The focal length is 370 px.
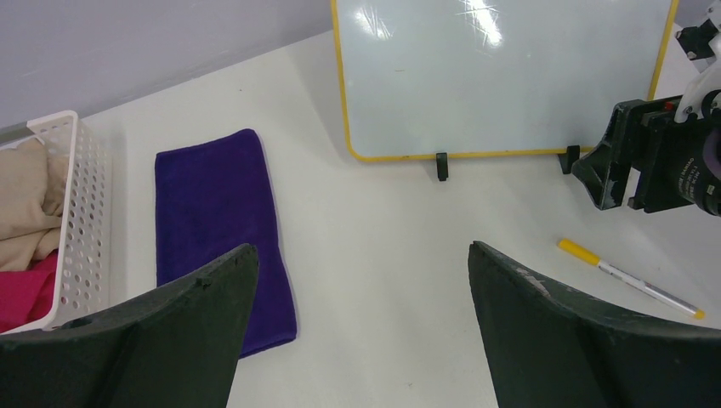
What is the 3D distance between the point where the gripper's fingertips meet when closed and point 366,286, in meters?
0.27

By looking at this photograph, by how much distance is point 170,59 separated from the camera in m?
0.59

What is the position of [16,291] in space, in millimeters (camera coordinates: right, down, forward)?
(-362, 90, 376)

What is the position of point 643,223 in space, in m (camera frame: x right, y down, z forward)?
(0.314, 0.020, 0.413)

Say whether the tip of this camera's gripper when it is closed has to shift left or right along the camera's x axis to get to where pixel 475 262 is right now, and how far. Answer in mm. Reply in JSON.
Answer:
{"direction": "right", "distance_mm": 43}

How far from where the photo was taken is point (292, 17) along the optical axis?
61.6 centimetres

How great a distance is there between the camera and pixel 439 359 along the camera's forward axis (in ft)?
1.19

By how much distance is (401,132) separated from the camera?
447 mm

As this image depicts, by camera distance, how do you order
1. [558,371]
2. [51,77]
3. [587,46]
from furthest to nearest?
[51,77] → [587,46] → [558,371]

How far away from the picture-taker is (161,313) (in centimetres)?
8.1

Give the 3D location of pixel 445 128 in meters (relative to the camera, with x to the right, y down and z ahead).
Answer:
(0.094, -0.092, 0.440)

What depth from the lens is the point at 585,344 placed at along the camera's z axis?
0.07 meters

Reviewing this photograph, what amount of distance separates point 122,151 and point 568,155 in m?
0.62

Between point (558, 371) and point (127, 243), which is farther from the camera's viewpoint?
point (127, 243)

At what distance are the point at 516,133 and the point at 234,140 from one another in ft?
1.22

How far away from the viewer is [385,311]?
1.287 ft

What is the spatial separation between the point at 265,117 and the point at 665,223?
530mm

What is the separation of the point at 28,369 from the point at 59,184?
1.631 ft

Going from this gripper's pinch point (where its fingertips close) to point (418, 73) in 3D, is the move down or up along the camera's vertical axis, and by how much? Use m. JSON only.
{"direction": "up", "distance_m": 0.169}

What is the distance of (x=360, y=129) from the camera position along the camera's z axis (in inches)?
17.74

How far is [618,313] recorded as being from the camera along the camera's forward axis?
0.08 metres

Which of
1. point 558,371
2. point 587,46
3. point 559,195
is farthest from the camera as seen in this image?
point 559,195

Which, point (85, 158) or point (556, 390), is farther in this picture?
point (85, 158)

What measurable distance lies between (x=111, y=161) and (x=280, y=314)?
1.197 ft

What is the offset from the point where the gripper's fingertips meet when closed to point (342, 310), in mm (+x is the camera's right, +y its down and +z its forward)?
(-24, 95, 248)

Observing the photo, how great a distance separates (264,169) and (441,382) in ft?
1.09
